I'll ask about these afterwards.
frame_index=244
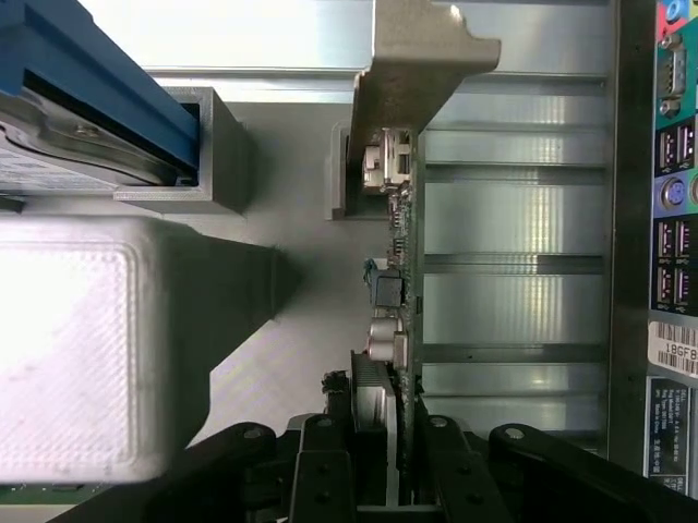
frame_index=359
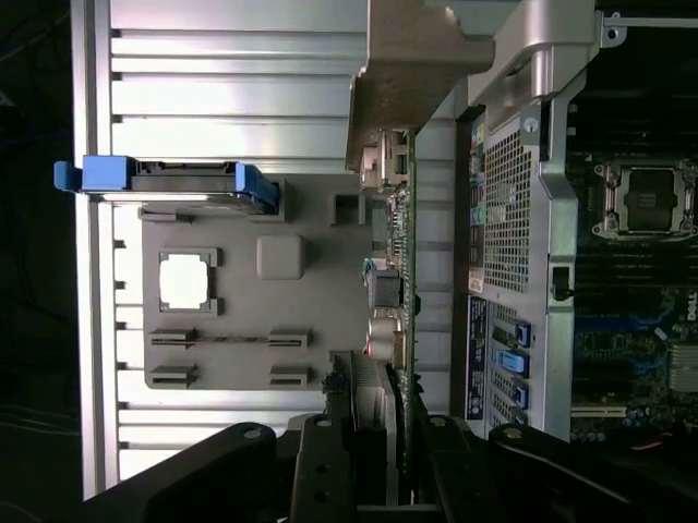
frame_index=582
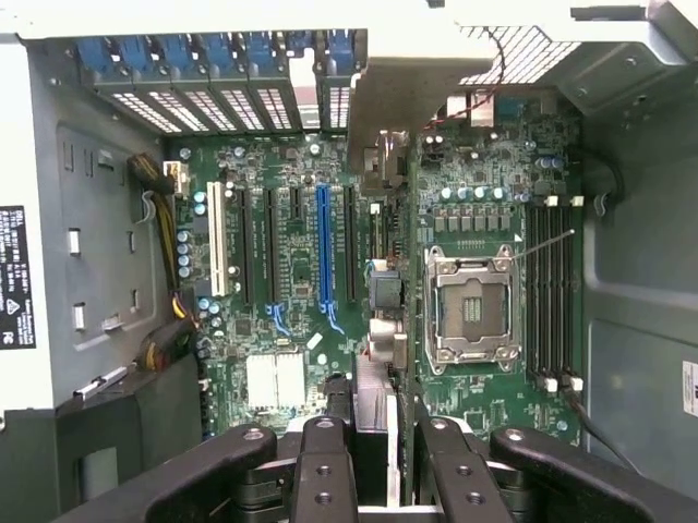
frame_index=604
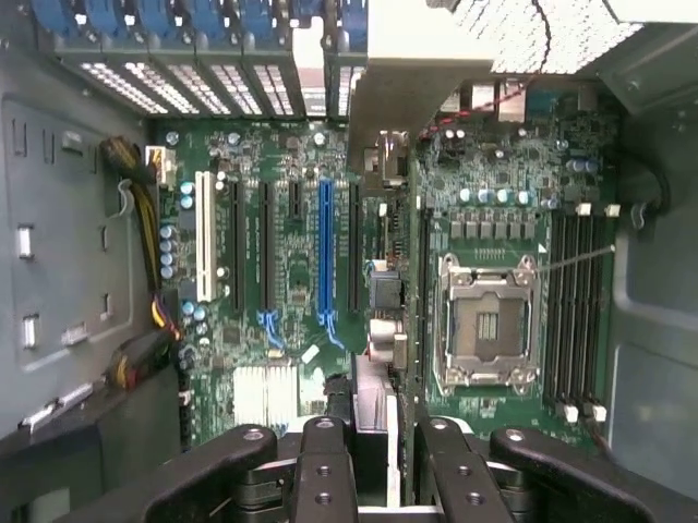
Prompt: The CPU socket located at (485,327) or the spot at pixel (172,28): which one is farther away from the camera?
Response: the CPU socket located at (485,327)

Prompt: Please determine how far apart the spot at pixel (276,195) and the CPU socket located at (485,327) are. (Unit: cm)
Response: 17.4 centimetres

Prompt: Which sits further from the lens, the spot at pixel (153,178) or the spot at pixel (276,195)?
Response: the spot at pixel (276,195)

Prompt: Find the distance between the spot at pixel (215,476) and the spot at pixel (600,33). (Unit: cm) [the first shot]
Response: 22.0 centimetres

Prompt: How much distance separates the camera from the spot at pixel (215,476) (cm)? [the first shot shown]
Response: 8.8 centimetres

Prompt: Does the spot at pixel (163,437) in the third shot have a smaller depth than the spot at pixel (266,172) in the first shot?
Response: no

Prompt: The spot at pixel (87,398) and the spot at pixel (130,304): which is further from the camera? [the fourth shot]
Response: the spot at pixel (130,304)

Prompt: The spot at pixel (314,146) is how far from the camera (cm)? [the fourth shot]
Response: 29.4 centimetres

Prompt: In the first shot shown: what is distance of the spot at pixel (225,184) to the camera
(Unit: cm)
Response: 15.3 centimetres

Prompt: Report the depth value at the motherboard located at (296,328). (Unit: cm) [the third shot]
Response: 33.8 centimetres

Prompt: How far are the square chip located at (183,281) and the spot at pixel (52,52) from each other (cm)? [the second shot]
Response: 127.0 centimetres

